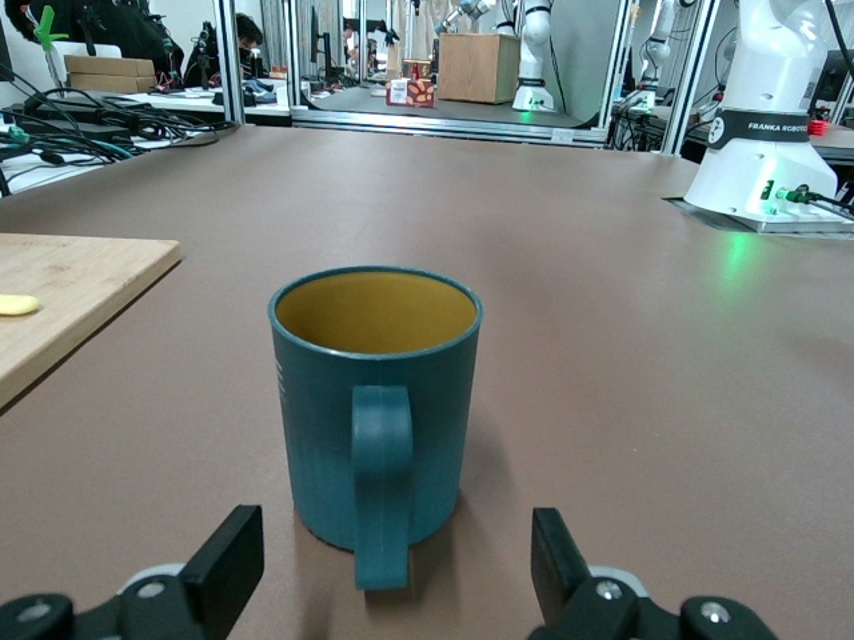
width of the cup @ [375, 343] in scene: 0.070 m.
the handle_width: 0.016 m.
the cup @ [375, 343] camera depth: 0.241 m.
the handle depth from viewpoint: 0.160 m.
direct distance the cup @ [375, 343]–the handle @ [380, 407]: 0.084 m.
